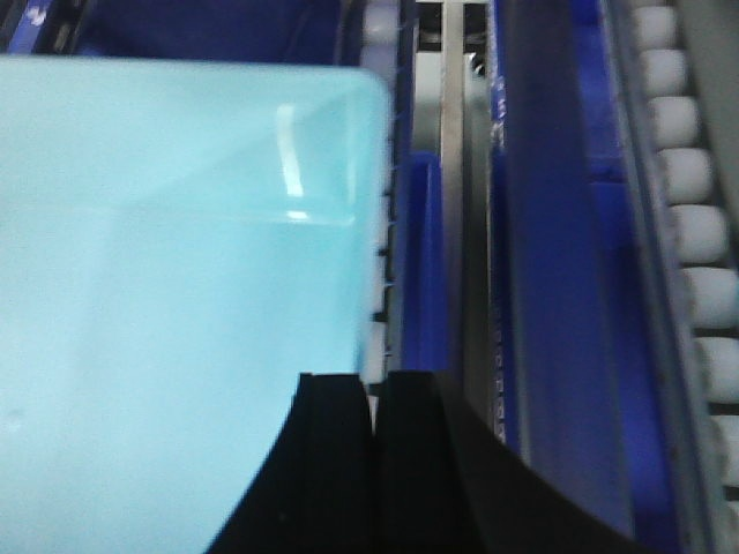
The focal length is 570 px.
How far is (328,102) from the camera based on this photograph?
23.9 cm

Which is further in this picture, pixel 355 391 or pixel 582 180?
pixel 582 180

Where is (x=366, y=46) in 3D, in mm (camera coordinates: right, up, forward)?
(-2, 133, 361)

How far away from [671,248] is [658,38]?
5.08 inches

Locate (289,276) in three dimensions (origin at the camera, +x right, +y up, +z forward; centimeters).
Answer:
(-3.6, -0.8, 25.9)

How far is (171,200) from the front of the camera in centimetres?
26.0

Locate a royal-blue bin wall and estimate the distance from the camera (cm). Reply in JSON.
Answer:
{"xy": [555, 266], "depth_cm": 27.0}

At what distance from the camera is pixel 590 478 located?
9.11 inches

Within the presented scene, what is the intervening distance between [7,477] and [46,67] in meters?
0.170

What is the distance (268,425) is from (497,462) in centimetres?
16.7

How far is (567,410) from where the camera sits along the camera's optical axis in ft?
0.795

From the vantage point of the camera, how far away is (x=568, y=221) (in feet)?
0.914

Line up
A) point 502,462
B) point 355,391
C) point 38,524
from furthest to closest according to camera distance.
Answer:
point 38,524 → point 355,391 → point 502,462

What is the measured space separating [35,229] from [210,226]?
3.20 inches

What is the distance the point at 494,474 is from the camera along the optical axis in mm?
83

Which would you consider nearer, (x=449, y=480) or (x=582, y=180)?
(x=449, y=480)

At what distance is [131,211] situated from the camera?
0.265 m

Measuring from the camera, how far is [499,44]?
34.1 cm
